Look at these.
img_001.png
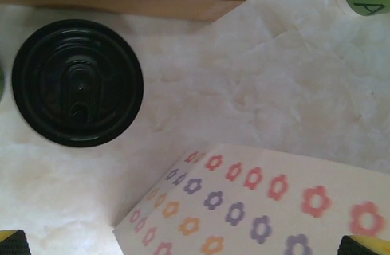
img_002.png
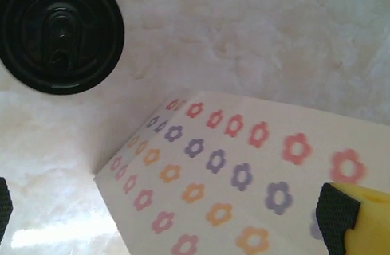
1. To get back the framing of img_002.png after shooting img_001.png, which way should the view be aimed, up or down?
Down
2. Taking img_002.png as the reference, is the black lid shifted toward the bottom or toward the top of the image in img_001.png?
Toward the bottom
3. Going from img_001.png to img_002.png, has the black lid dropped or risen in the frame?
Risen
